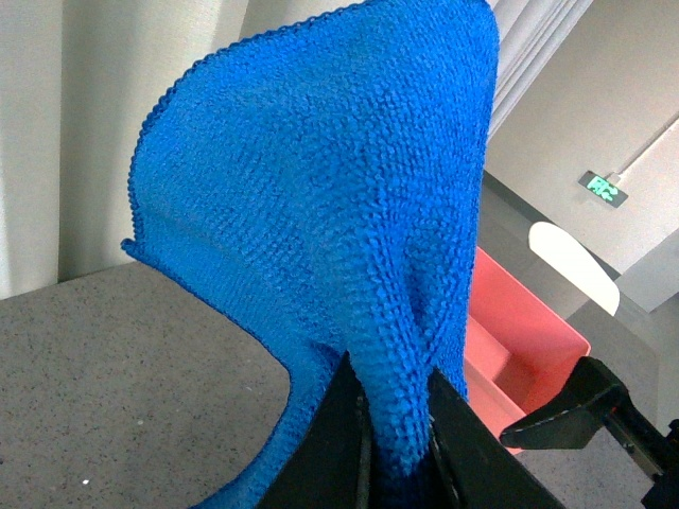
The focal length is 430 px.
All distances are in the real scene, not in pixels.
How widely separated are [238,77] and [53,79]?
0.823ft

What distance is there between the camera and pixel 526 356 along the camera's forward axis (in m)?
0.675

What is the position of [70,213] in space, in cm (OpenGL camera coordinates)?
(-26.9, 4.7, -42.1)

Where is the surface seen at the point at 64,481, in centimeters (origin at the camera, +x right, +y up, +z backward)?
(-21.3, -17.1, -32.4)

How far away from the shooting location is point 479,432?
0.220ft

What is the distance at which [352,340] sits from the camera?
76mm

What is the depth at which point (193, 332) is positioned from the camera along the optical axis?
483mm

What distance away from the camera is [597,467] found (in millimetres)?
583

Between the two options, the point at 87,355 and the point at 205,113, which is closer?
the point at 205,113

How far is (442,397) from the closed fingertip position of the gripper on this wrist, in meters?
0.029

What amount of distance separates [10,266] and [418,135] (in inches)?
16.85

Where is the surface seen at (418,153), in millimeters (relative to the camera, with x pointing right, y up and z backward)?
(16, 22, -88)

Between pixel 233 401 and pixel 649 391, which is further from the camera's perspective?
pixel 649 391

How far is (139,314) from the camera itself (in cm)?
47.0

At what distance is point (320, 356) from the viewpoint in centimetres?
10.4

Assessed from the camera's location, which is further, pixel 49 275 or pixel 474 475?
pixel 49 275

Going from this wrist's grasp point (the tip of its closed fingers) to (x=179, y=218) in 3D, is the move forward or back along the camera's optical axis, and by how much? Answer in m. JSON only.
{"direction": "forward", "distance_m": 0.028}

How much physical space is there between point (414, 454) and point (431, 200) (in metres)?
0.050

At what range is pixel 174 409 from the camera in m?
0.404

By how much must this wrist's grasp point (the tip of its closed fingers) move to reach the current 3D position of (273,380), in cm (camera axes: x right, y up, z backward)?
(-8.4, -11.4, -37.8)

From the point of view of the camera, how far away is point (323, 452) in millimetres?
62

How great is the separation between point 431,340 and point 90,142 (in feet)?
1.346

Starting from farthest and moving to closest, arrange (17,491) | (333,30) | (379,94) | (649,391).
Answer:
(649,391) > (17,491) > (333,30) > (379,94)

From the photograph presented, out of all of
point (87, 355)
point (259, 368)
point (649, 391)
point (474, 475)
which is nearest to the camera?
point (474, 475)

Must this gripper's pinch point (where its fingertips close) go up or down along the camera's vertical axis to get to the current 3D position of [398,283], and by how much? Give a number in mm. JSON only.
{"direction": "up", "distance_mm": 17}

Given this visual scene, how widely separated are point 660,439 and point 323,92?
12.01 inches

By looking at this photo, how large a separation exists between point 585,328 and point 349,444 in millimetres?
1015
